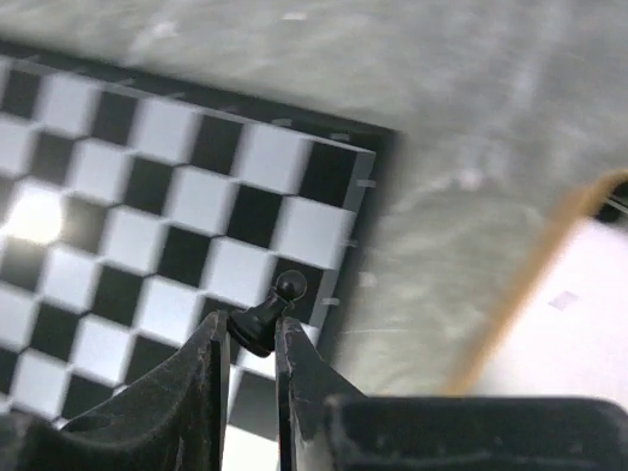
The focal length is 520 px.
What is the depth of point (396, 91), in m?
0.28
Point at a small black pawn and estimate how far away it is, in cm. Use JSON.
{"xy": [271, 306], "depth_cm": 14.8}
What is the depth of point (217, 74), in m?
0.30
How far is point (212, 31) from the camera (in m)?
0.30
